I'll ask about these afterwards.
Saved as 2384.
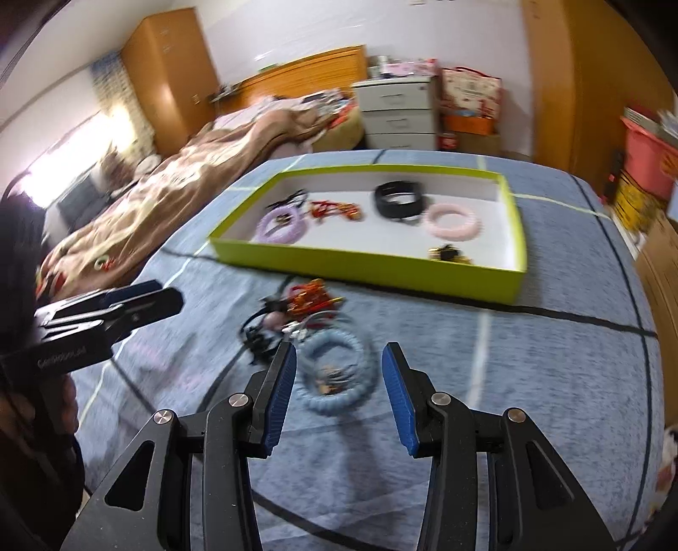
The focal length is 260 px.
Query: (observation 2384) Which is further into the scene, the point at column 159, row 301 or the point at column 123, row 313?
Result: The point at column 159, row 301
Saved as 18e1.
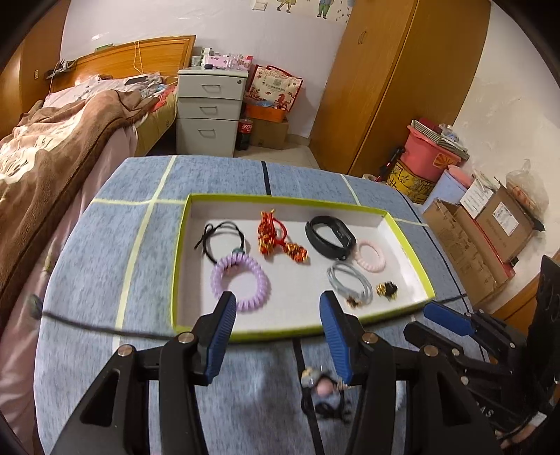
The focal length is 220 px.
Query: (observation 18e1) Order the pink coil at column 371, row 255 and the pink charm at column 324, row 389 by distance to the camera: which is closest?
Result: The pink charm
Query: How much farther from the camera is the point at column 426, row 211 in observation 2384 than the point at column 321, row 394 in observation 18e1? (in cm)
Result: 9.7 cm
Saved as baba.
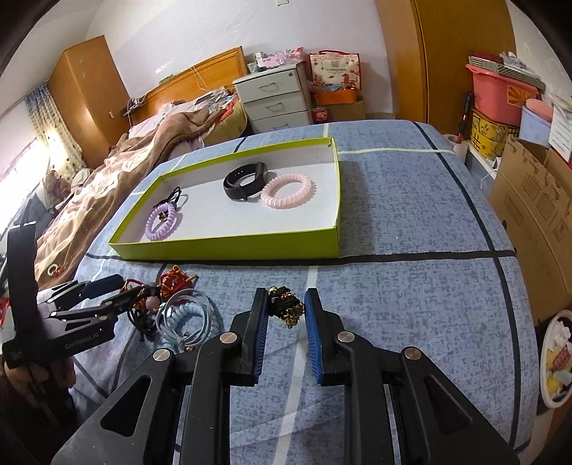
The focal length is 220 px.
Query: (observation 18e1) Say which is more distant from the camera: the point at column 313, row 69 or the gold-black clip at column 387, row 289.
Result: The point at column 313, row 69
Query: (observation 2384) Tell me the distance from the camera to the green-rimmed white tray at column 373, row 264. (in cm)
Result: 17.4 cm
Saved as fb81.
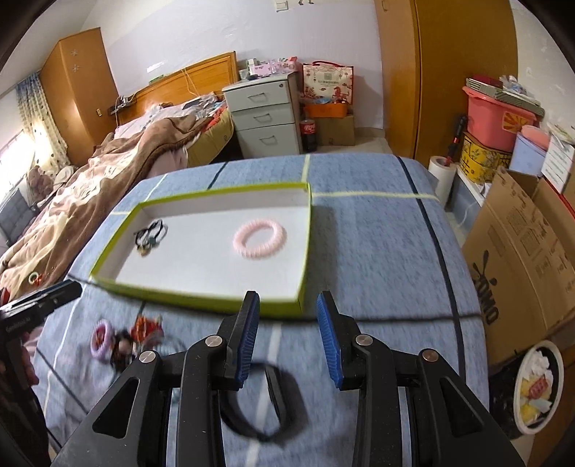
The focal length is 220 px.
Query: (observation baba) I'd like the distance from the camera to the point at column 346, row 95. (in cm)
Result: 120.7 cm
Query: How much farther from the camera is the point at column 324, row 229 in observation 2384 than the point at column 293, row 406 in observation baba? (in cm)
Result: 15.4 cm
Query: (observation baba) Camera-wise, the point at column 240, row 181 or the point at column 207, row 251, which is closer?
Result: The point at column 207, row 251
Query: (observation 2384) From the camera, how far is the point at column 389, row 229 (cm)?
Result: 23.1 cm
